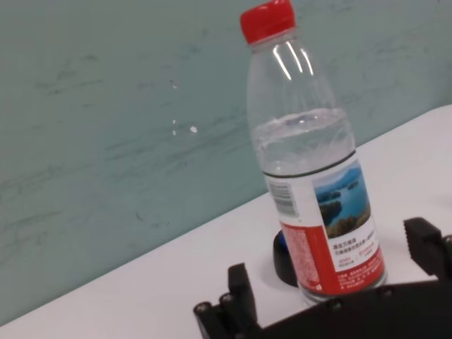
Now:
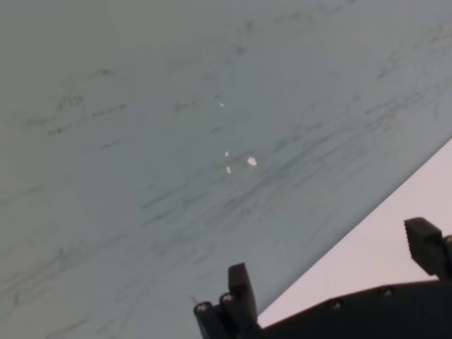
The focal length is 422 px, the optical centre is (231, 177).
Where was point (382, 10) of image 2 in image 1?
[328, 26]
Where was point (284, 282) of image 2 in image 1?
[208, 218]
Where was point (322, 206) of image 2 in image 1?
[248, 170]
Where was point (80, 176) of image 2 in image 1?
[66, 122]
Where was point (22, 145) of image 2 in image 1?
[31, 98]
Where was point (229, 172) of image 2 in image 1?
[174, 134]
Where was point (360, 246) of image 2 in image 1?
[267, 202]
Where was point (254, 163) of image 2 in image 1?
[195, 131]
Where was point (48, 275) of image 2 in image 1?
[39, 180]
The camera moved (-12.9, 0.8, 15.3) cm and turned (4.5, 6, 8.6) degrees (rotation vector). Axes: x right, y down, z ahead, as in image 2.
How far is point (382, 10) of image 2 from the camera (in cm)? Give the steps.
Match in image 1: (328, 26)
Lens distortion: small
Without the rotation = (328, 26) rotated by (-4.5, -6, -8.6) degrees = (261, 55)
Disparity in x = 261 - 382 = -121 px
Pixels from centre = 261 - 231 = 30 px
Depth = (focal length * move right - pixels from centre * move ahead) / disparity = (422 * (-12.9) - 30 * 15.3) / (-121) = (-5443.8 - 459) / (-121) = -5902.8 / (-121) = 48.8 cm
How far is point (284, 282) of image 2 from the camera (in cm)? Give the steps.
Match in image 1: (208, 218)
Lens distortion: small
Without the rotation = (208, 218) rotated by (-4.5, -6, -8.6) degrees = (172, 259)
Disparity in x = 172 - 284 = -112 px
Pixels from centre = 172 - 231 = -59 px
Depth = (focal length * move right - pixels from centre * move ahead) / disparity = (422 * (-12.9) - (-59) * 15.3) / (-112) = (-5443.8 - (-902.7)) / (-112) = -4541.1 / (-112) = 40.5 cm
